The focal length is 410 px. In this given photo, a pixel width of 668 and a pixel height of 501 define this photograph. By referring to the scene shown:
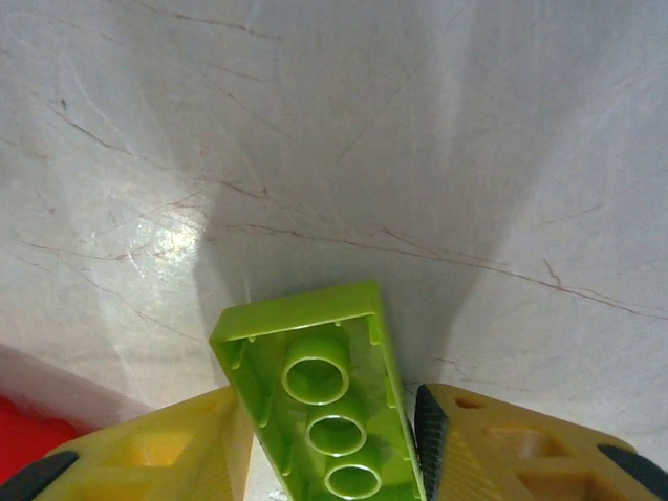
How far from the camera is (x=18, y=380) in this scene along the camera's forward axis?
0.328 feet

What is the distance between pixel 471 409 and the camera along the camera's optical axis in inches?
3.01

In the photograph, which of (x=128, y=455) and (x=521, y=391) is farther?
(x=521, y=391)

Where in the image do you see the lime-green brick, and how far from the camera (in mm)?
(313,366), 82 mm

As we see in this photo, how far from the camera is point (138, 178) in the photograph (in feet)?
0.246

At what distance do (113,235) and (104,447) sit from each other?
0.127ft

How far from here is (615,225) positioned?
0.076 m

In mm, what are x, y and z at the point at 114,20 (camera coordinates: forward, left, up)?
(63, 34, 36)

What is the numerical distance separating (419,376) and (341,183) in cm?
4.9

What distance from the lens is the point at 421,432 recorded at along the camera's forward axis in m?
0.089

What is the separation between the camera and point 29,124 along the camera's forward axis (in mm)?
71

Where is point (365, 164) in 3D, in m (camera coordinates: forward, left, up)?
(0.073, -0.006, 0.015)

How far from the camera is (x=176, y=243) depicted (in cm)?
8.1

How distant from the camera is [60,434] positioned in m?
0.102

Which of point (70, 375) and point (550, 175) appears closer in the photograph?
point (550, 175)

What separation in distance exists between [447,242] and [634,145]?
0.035 meters

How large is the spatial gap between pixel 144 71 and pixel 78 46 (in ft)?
0.035
